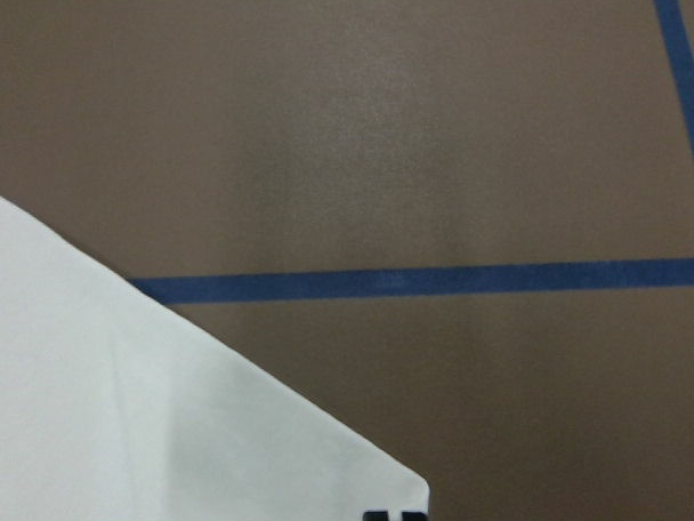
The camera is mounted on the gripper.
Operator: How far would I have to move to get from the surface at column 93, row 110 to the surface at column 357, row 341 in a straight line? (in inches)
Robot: ~5.5in
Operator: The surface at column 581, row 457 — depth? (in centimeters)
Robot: ~16.7cm
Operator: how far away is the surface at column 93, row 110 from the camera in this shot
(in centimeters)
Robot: ~21.2cm
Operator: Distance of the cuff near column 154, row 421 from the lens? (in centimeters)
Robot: ~17.5cm
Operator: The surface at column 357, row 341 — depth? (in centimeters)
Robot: ~18.1cm
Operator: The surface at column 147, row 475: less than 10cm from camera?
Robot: no
